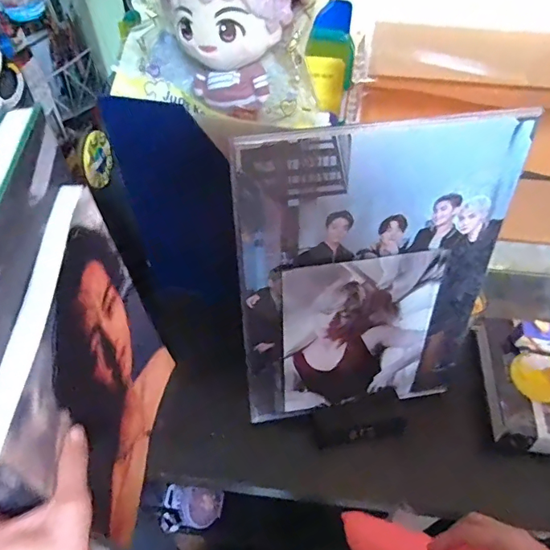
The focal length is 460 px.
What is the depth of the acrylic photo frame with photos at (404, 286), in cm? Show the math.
Edge pixels: (400, 121), (400, 400)
Real size ~ 27.0 cm
Size in pixels = 400 - 121 = 279 px
Distance = focal length * real size / size in pixels = 460 * 27.0 / 279 = 44.5 cm
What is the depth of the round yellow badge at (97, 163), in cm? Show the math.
Edge pixels: (92, 131), (102, 188)
Real size ~ 7.0 cm
Size in pixels = sqrt((102 - 92)**2 + (188 - 131)**2) = 58 px
Distance = focal length * real size / size in pixels = 460 * 7.0 / 58 = 55.5 cm
